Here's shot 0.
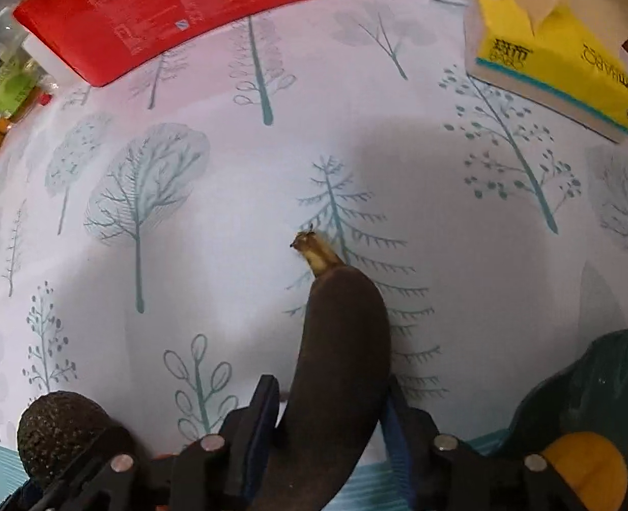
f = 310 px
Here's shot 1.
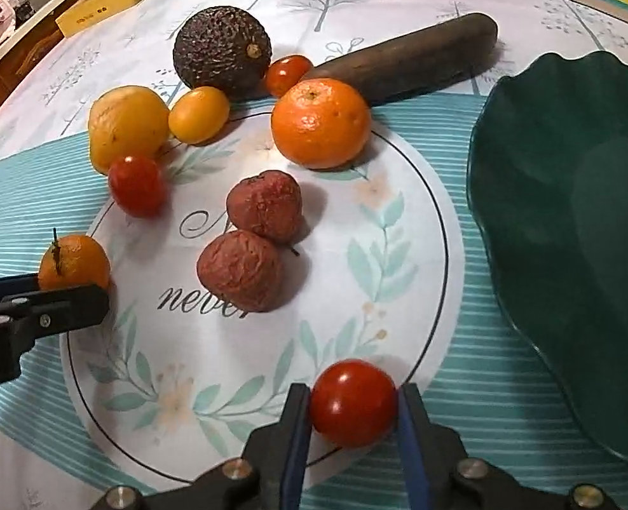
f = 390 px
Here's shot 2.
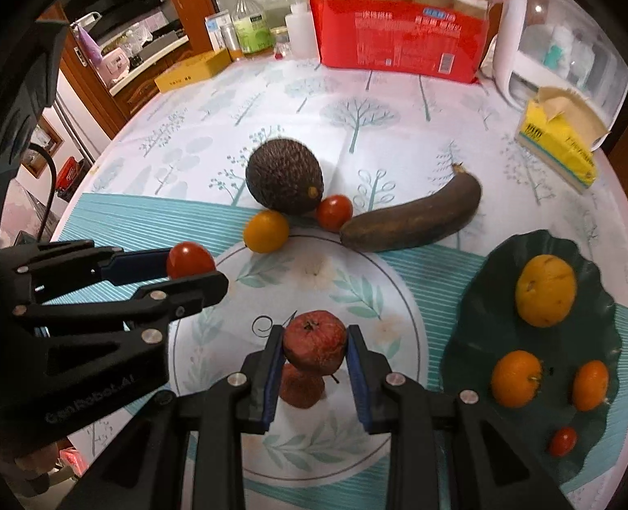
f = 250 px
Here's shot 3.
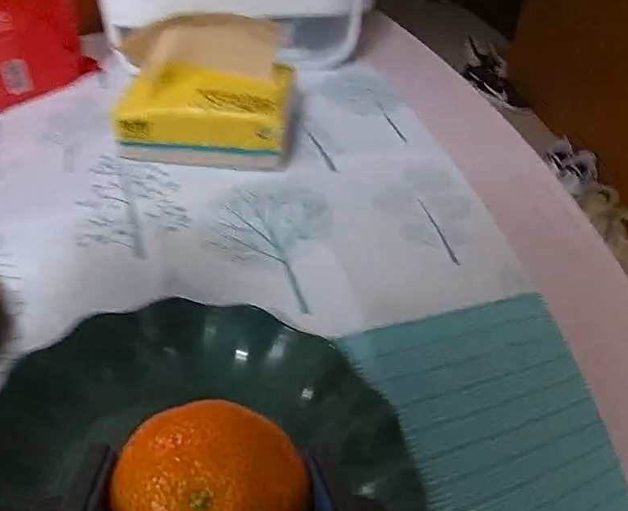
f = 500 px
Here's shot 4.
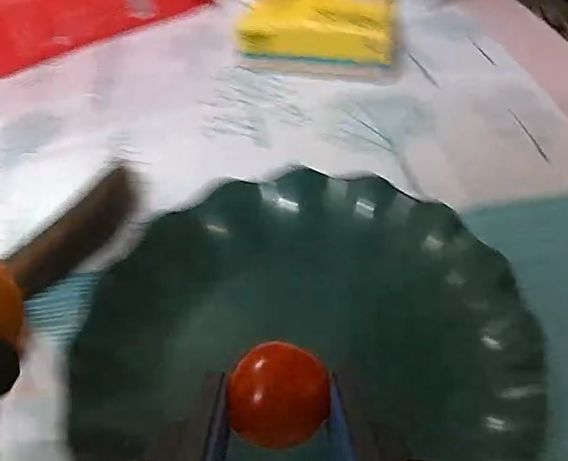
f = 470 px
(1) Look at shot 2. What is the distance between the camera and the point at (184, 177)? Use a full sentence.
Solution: The z-distance from the camera to the point at (184, 177) is 10.3 in.
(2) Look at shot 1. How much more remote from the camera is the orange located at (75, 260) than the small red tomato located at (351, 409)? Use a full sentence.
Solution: Behind the small red tomato located at (351, 409), at a greater camera distance, sits the orange located at (75, 260), by 2.0 in.
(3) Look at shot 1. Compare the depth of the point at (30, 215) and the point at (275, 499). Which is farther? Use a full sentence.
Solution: Comparing the point at (275, 499) and the point at (30, 215), the more distant object is the point at (30, 215).
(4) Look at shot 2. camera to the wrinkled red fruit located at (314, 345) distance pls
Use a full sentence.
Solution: The picture puts the wrinkled red fruit located at (314, 345) at a depth of 3.7 in.
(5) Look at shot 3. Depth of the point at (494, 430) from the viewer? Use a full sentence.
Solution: In camera coordinates, the point at (494, 430) has a depth of 10.3 in.
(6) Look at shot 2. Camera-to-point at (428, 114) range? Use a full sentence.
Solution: The range from the camera to the point at (428, 114) is 10.3 in.
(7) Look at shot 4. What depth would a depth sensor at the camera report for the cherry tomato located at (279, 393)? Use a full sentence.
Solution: Looking through the camera, the cherry tomato located at (279, 393) is about 4.1 in away.
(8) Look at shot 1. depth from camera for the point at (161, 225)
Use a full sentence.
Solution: Measured from the camera, the point at (161, 225) is 7.5 in away.
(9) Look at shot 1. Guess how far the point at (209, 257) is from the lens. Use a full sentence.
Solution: The z-distance from the camera to the point at (209, 257) is 5.5 in.
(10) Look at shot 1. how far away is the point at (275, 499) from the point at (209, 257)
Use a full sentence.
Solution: A string stretched from the point at (209, 257) to the point at (275, 499) would measure 3.6 in.
